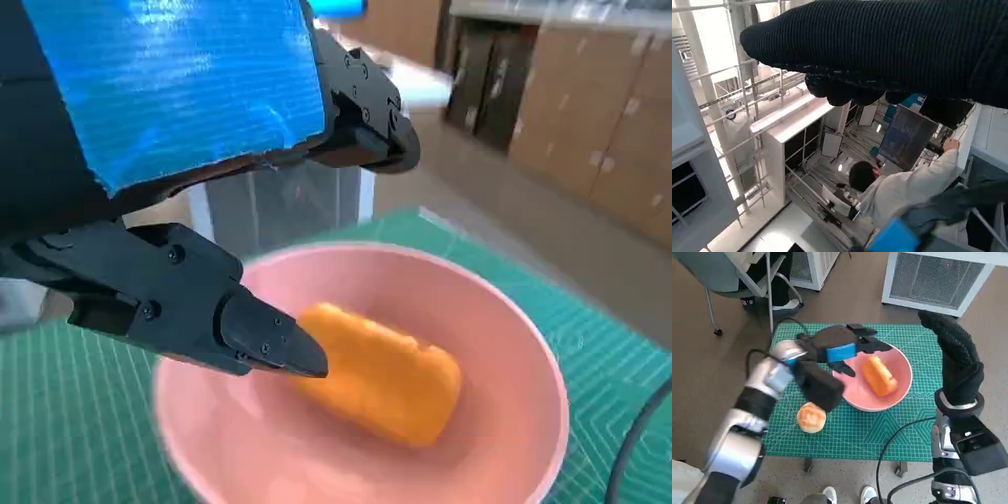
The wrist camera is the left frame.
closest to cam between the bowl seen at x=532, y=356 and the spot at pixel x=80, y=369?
The bowl seen at x=532, y=356
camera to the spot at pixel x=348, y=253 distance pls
0.285 meters
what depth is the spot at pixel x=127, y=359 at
0.316 meters
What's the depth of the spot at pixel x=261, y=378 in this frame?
0.242 meters
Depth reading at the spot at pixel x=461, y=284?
0.255 meters
